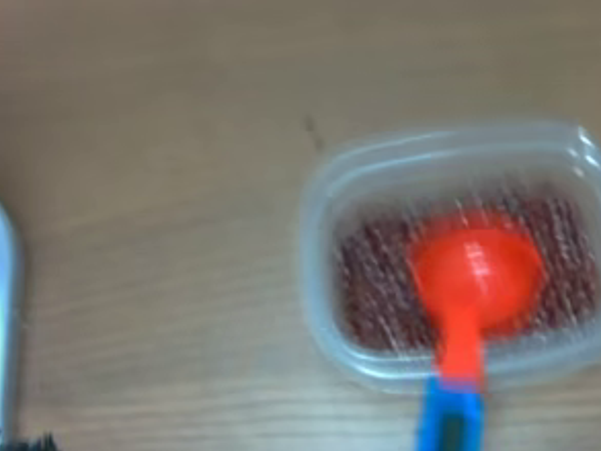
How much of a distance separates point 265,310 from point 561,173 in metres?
0.185

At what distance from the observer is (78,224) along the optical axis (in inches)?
17.39

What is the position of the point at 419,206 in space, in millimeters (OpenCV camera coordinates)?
(67, -11, 367)

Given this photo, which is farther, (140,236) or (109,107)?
(109,107)

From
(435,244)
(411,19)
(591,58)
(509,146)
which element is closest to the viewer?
(509,146)

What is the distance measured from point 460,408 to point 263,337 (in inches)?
5.88

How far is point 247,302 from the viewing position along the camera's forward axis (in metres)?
0.400

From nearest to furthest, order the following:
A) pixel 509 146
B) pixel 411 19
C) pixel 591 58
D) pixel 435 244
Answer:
pixel 509 146 → pixel 435 244 → pixel 591 58 → pixel 411 19

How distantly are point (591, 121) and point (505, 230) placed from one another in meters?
0.116

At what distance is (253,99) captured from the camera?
0.455 meters

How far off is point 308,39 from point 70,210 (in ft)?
0.633

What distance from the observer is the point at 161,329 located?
404 millimetres

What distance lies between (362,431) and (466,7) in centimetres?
29.2

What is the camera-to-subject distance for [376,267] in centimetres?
36.2

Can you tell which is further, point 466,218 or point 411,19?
point 411,19

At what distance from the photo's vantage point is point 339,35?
46.3cm

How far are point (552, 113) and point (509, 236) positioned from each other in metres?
0.114

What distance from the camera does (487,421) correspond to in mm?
348

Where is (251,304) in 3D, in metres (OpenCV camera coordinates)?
(-0.028, 0.046, 0.399)

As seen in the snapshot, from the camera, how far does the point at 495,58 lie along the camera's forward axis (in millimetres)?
434

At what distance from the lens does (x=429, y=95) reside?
43.2 cm

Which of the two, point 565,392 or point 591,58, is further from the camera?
point 591,58

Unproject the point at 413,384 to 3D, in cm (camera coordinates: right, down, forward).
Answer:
(5.2, 7.2, 29.9)
